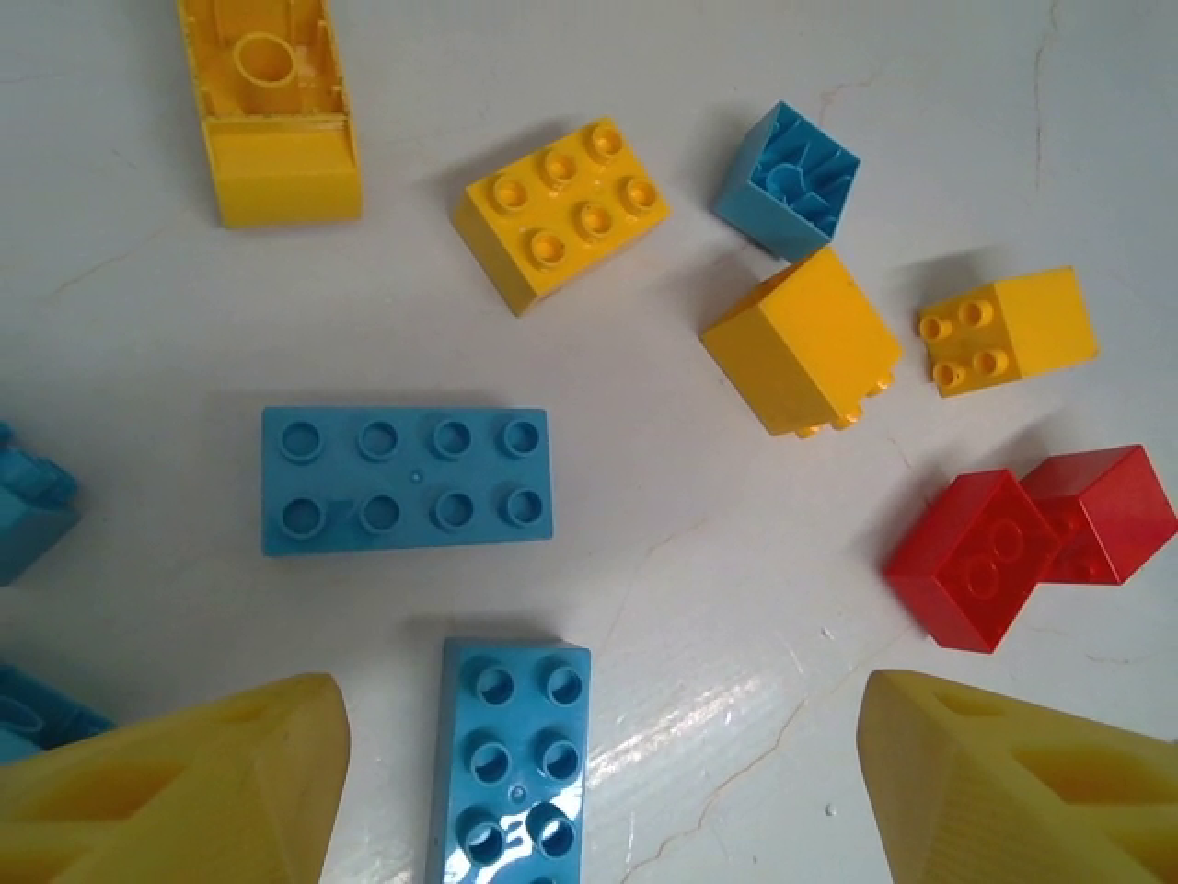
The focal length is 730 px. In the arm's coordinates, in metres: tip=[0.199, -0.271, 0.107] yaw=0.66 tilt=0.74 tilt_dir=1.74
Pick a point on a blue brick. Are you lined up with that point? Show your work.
Blue brick: pixel (354, 477)
Spot straight below the gripper: (471, 658)
Error right in the image ≈ -0.027 m
Error up in the image ≈ 0.039 m
Image right, in the arm's axes = (cos(yaw), sin(yaw)) = (cos(0.66), sin(0.66)) = (0.790, 0.613)
Image up, in the arm's axes = (-sin(yaw), cos(yaw)) = (-0.613, 0.790)
Move = error right × image right + error up × image up = -0.027 × (0.790, 0.613) + 0.039 × (-0.613, 0.790) = (-0.045, 0.014) m
New position = tip + move = (0.199, -0.271) + (-0.045, 0.014) = (0.154, -0.257) m
Length of the move = √((-0.045)² + 0.014²) = 0.047 m
Lined up (within 0.02 m)? 0.047 ≥ 0.02, so no
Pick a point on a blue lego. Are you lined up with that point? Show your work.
Blue lego: pixel (792, 175)
Spot straight below the gripper: (471, 658)
Error right in the image ≈ 0.096 m
Error up in the image ≈ 0.137 m
Image right, in the arm's axes = (cos(yaw), sin(yaw)) = (cos(0.66), sin(0.66)) = (0.790, 0.613)
Image up, in the arm's axes = (-sin(yaw), cos(yaw)) = (-0.613, 0.790)
Move = error right × image right + error up × image up = 0.096 × (0.790, 0.613) + 0.137 × (-0.613, 0.790) = (-0.008, 0.167) m
New position = tip + move = (0.199, -0.271) + (-0.008, 0.167) = (0.191, -0.104) m
Length of the move = √((-0.008)² + 0.167²) = 0.167 m
Lined up (within 0.02 m)? 0.167 ≥ 0.02, so no
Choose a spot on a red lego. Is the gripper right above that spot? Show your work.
Red lego: pixel (967, 569)
Spot straight below the gripper: (471, 658)
Error right in the image ≈ 0.147 m
Error up in the image ≈ 0.018 m
Image right, in the arm's axes = (cos(yaw), sin(yaw)) = (cos(0.66), sin(0.66)) = (0.790, 0.613)
Image up, in the arm's axes = (-sin(yaw), cos(yaw)) = (-0.613, 0.790)
Move = error right × image right + error up × image up = 0.147 × (0.790, 0.613) + 0.018 × (-0.613, 0.790) = (0.105, 0.104) m
New position = tip + move = (0.199, -0.271) + (0.105, 0.104) = (0.304, -0.167) m
Length of the move = √(0.105² + 0.104²) = 0.148 m
Lined up (within 0.02 m)? 0.148 ≥ 0.02, so no
